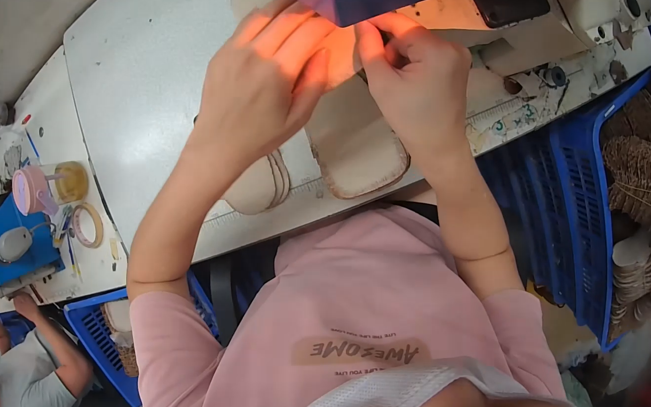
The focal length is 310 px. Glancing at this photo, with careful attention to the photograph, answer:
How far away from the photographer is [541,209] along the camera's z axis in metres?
0.656

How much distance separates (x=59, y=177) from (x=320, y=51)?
566mm

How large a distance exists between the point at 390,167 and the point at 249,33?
0.618 ft

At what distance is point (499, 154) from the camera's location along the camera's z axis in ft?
2.588

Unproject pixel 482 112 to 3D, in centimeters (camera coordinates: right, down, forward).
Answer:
(22.2, -12.0, 37.0)

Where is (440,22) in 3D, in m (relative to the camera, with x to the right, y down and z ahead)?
(0.093, -0.135, 0.191)

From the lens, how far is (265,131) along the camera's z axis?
193mm

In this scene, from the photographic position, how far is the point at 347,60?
0.661ft

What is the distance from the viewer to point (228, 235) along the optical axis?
0.438 metres

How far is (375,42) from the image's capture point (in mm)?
180

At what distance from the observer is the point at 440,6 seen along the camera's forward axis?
18.5 cm

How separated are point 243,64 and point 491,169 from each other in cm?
96.8

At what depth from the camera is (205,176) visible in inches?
8.18

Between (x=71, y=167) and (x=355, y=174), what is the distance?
1.738 ft

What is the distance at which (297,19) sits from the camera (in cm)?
16.9

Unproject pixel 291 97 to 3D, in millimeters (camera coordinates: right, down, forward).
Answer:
(-22, -69, 190)

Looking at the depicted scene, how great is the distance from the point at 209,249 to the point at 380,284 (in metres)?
0.275
